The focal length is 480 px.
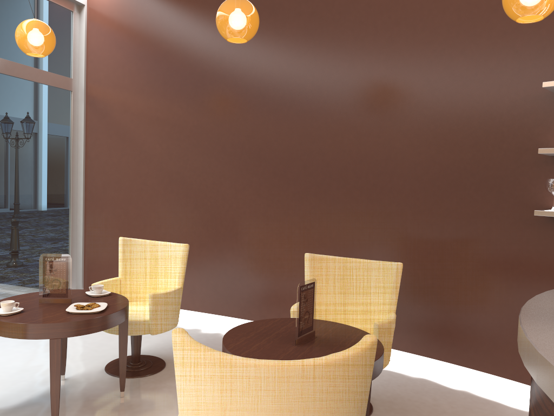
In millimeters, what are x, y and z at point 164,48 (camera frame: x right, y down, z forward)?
(-1232, -1740, 5239)

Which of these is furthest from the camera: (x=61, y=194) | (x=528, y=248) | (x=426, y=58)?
(x=61, y=194)

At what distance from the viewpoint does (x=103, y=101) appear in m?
5.55

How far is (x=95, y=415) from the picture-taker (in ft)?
10.2

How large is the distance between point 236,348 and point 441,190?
2.33 metres

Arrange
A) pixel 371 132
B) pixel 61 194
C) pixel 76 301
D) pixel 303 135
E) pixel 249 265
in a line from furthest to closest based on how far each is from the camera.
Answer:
1. pixel 61 194
2. pixel 249 265
3. pixel 303 135
4. pixel 371 132
5. pixel 76 301

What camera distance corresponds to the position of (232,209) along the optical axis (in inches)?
197

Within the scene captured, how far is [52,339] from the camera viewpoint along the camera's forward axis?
2.80 meters

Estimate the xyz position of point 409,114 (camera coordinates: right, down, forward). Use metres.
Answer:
(1.13, -0.80, 4.11)

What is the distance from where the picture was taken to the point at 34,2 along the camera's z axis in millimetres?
4992

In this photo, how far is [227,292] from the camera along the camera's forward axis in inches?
199

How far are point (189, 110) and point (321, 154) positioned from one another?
159cm

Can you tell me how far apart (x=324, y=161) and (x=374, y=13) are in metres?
1.37

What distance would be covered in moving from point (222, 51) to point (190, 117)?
2.53ft

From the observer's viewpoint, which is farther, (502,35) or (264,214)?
(264,214)

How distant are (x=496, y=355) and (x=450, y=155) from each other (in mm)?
1602

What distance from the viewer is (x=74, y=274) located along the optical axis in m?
5.71

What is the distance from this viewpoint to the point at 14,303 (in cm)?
297

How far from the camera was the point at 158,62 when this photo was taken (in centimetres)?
527

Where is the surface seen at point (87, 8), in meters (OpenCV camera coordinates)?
(-2.20, -2.31, 5.57)

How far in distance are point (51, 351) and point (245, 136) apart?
2.81m

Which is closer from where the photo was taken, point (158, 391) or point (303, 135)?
point (158, 391)

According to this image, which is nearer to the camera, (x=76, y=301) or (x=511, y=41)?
(x=76, y=301)
